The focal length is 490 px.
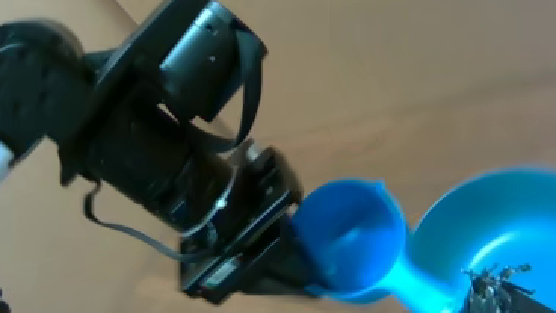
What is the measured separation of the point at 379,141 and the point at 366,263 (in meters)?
0.500

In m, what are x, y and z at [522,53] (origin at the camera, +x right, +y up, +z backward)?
(0.319, 0.137, -0.670)

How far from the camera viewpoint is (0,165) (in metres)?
0.243

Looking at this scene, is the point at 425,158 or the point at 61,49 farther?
the point at 425,158

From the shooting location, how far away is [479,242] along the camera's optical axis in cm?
51.0

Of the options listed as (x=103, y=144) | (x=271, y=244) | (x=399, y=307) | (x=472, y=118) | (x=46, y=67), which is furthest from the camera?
(x=472, y=118)

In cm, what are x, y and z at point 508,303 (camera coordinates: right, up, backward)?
(3.8, -2.4, -8.7)

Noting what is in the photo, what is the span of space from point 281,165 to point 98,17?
786 mm

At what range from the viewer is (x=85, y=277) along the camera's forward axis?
3.121 ft

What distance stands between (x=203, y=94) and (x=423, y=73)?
0.563 m

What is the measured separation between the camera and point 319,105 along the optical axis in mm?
921

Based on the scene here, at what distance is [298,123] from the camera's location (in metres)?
0.989

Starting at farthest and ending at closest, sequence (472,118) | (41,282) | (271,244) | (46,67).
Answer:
(41,282)
(472,118)
(271,244)
(46,67)

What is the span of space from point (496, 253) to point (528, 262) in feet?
0.093

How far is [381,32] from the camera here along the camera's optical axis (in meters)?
0.735

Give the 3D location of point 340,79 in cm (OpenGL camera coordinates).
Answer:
(10.5, 13.3, -84.6)

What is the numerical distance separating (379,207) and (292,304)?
14.91 inches

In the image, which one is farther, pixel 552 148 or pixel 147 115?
pixel 552 148

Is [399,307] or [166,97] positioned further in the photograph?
[399,307]

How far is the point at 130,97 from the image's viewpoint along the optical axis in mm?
271

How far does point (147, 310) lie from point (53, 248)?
0.707 feet

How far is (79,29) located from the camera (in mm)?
941

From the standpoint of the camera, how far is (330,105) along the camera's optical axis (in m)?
0.909
